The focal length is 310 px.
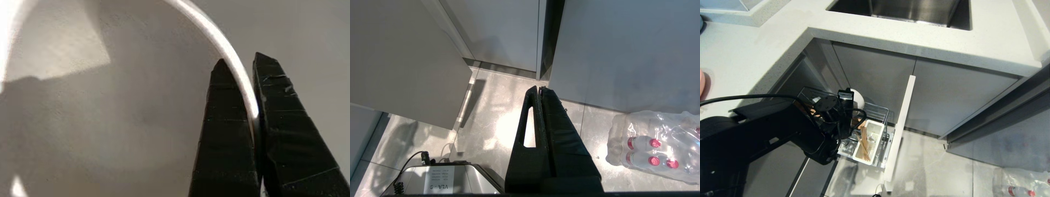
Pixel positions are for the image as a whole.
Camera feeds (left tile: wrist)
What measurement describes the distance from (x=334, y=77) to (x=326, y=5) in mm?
51

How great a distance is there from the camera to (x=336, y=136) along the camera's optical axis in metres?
0.22

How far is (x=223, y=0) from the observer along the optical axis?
0.21 metres

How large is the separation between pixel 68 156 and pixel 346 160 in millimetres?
195

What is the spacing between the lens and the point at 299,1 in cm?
19.1

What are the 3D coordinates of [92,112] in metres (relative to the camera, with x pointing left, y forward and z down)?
(0.043, 0.178, 0.007)

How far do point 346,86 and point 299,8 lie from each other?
64 millimetres

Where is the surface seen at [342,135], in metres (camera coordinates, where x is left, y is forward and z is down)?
(-0.125, 0.220, 0.028)

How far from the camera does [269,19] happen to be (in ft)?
0.68

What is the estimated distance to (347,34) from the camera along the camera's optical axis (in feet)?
0.61

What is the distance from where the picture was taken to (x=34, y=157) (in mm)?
183

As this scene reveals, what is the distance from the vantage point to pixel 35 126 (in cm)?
18.3

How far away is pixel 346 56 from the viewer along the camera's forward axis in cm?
19.3
